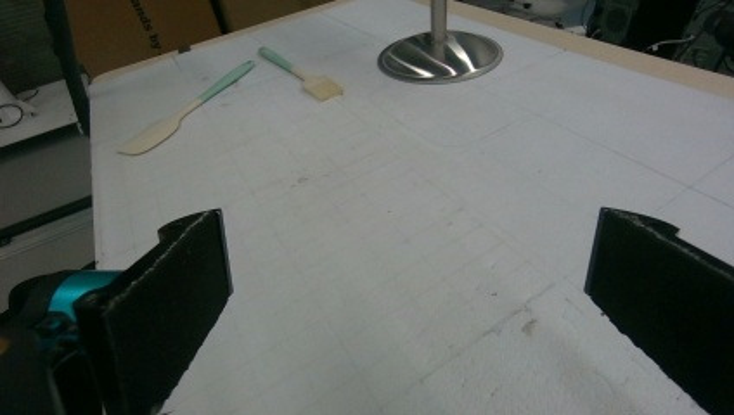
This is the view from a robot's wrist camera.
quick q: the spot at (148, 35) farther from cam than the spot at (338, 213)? yes
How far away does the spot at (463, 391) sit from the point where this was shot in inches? about 7.0 inches
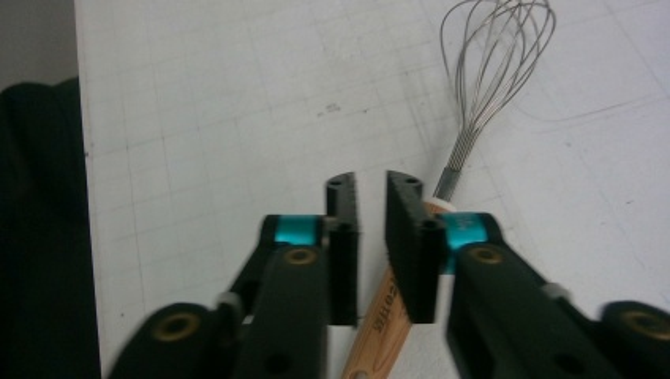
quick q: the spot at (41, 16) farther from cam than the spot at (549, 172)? yes
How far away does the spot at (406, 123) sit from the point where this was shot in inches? about 8.6 inches
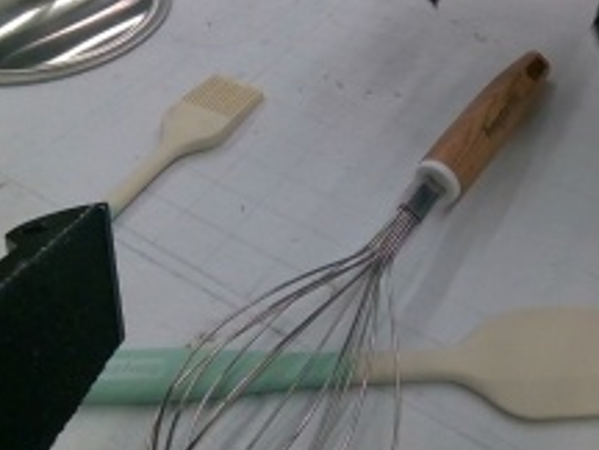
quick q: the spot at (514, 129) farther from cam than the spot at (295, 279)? yes
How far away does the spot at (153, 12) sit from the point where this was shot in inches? about 13.9 inches
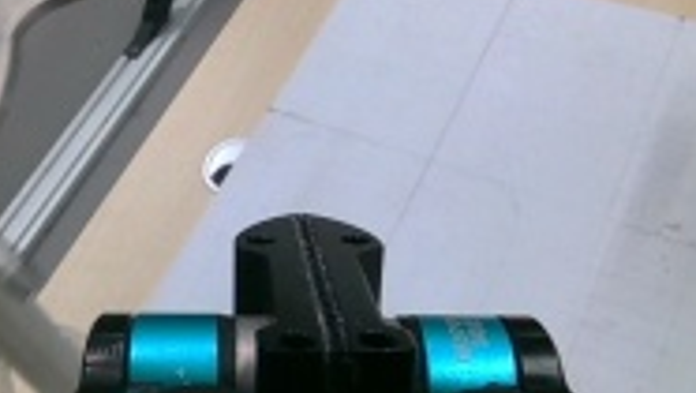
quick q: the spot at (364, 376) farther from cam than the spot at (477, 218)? no
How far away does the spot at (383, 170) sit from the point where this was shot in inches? about 23.7 inches
